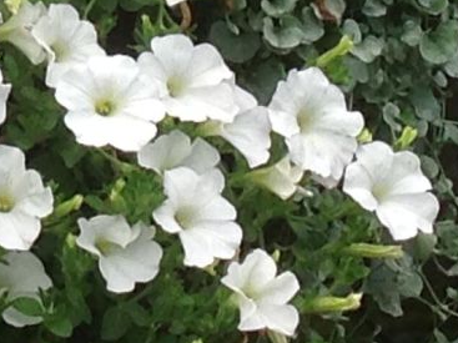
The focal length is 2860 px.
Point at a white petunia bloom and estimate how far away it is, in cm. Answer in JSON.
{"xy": [315, 124], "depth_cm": 164.4}
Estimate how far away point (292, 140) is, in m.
1.627
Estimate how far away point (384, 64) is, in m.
1.756
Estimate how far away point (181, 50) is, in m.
1.603
